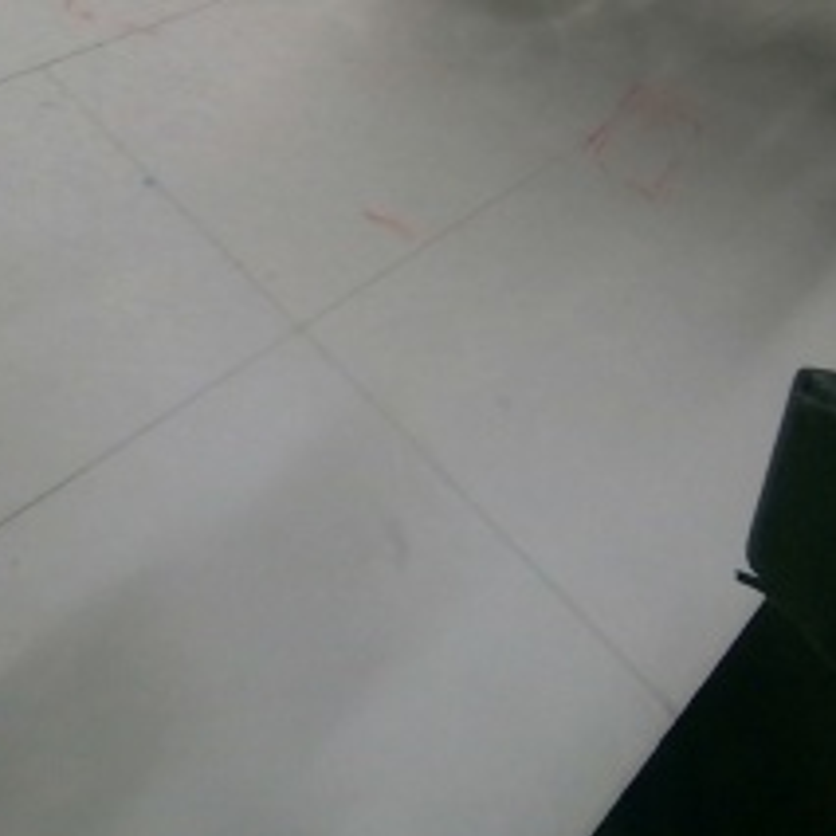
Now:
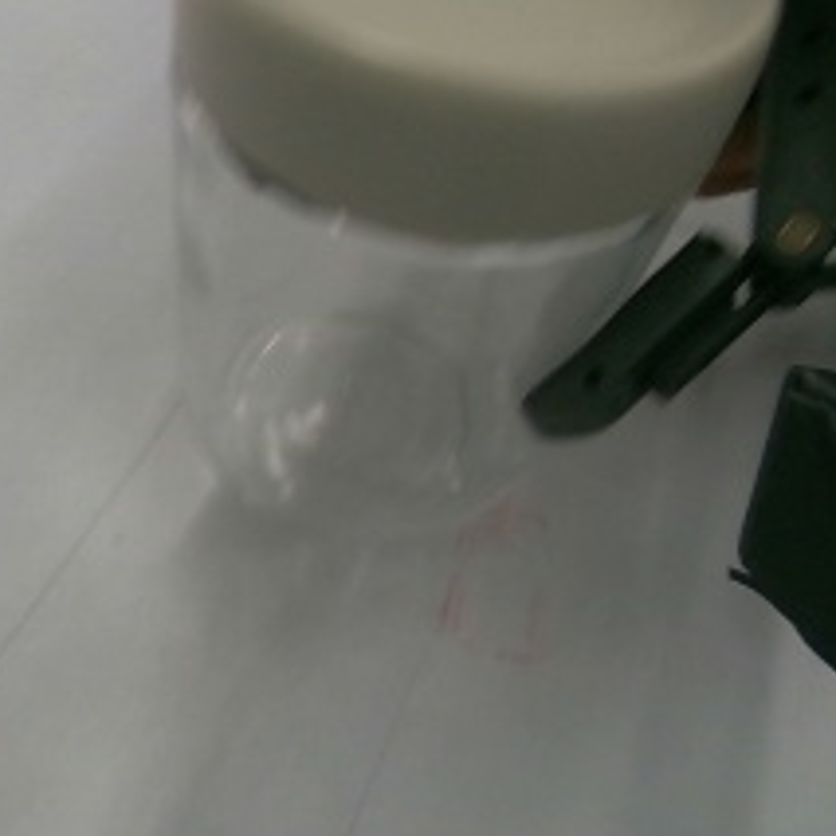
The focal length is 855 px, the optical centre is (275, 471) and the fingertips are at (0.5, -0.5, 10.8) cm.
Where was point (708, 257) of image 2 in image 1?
out of view
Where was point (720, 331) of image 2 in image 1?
out of view
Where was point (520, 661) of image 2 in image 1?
[643, 193]
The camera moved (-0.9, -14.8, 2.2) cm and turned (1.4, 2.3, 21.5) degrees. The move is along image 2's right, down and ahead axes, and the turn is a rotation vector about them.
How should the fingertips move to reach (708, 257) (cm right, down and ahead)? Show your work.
Match in image 1: out of view, so can't triangulate
Depth by eye ≈ 15.9 cm
Right of the camera = (x − centre x) × depth ÷ focal length = (708 − 275) × 15.9 ÷ 855 = 8.1 cm
Down from the camera = (y − centre y) × depth ÷ focal length = (257 − 471) × 15.9 ÷ 855 = -4.0 cm
Offset = (right, down, depth) − fingertips = (8.1, -4.0, 15.9) − (0.5, -0.5, 10.8) = (7.6, -3.5, 5.1) cm
Between the fingers? no
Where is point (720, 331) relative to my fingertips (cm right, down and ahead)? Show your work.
Match in image 1: out of view, so can't triangulate
Depth by eye ≈ 16.0 cm
Right of the camera = (x − centre x) × depth ÷ focal length = (720 − 275) × 16.0 ÷ 855 = 8.3 cm
Down from the camera = (y − centre y) × depth ÷ focal length = (331 − 471) × 16.0 ÷ 855 = -2.6 cm
Offset = (right, down, depth) − fingertips = (8.3, -2.6, 16.0) − (0.5, -0.5, 10.8) = (7.8, -2.1, 5.2) cm
Between the fingers? no
